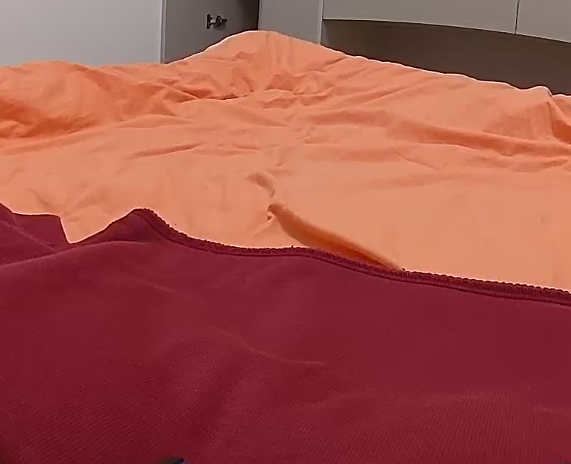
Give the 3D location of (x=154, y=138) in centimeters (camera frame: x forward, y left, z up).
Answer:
(79.9, 19.5, 14.2)

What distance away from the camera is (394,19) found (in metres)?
1.797

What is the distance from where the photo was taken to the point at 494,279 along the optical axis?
376 millimetres

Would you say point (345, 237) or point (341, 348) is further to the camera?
point (345, 237)

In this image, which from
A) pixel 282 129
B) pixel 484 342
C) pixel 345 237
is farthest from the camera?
pixel 282 129

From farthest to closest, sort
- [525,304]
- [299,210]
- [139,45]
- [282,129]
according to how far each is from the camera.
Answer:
[139,45] > [282,129] > [299,210] > [525,304]

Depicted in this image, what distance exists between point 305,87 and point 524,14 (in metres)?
0.861

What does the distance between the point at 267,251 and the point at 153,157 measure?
0.391 metres

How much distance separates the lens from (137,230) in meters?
0.399

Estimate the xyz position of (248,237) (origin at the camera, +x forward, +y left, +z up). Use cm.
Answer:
(46.8, 3.1, -0.4)

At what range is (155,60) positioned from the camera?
2.065 m

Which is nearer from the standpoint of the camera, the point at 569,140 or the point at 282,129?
the point at 569,140

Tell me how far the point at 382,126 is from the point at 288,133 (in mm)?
162

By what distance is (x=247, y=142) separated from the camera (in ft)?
2.742

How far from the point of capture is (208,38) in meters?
2.229

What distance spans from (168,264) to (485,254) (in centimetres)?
24.2

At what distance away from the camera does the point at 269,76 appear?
4.159 ft

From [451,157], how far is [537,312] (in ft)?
1.560

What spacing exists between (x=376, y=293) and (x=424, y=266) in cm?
8.3

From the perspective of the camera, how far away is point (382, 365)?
0.245m

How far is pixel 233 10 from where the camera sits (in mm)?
2299

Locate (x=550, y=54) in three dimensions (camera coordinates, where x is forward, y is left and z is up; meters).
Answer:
(1.637, -0.848, 0.633)
